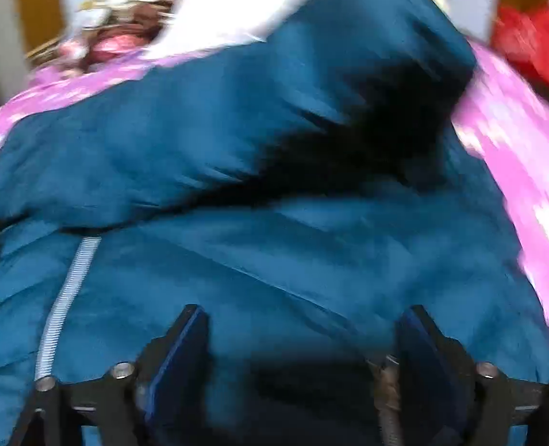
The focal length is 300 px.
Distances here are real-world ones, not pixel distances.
distance from point (413,234) to point (116,180) is roughly 17 cm
The nearer to the camera, of point (76,287) and point (548,181), is point (76,287).
A string stretched from point (548,181) to point (77,191) would measure 42 cm.
Along the camera's viewing axis, point (413,234) is 15 cm out.
The estimated depth of point (477,188) from the camera is 16 cm.
In the real scene, point (76,287) and point (234,274) are separated by 10 cm, point to point.
